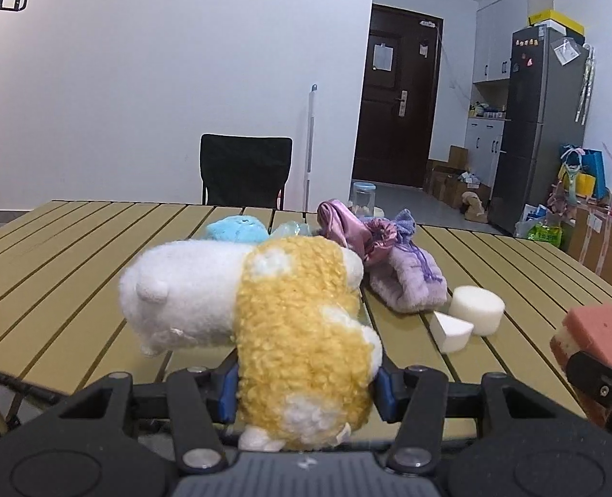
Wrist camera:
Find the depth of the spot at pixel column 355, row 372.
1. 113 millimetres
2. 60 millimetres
1
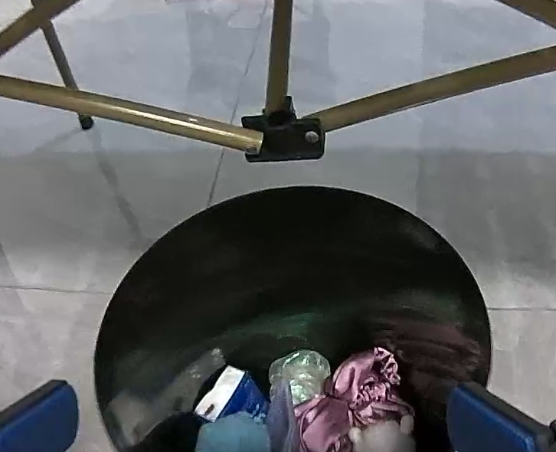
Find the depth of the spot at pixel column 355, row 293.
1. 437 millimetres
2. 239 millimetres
1
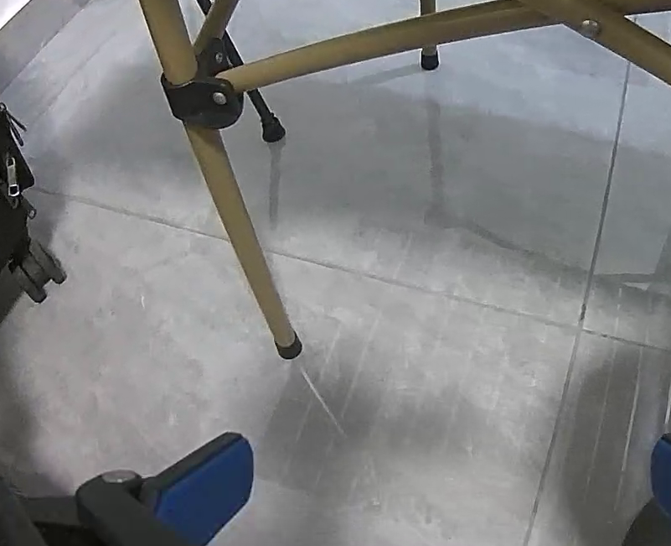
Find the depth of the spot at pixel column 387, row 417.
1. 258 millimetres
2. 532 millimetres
2
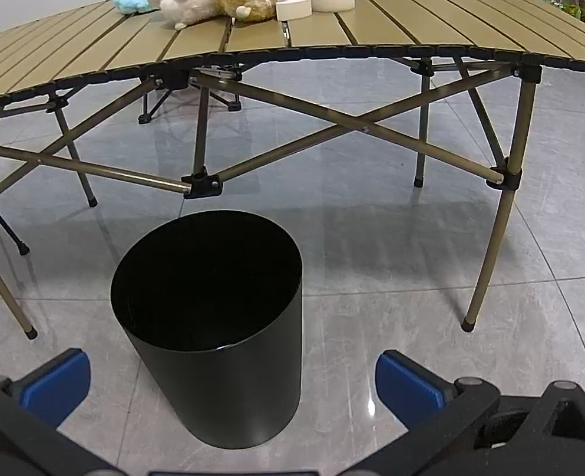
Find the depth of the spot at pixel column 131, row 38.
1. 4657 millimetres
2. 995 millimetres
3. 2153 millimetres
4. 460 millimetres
4
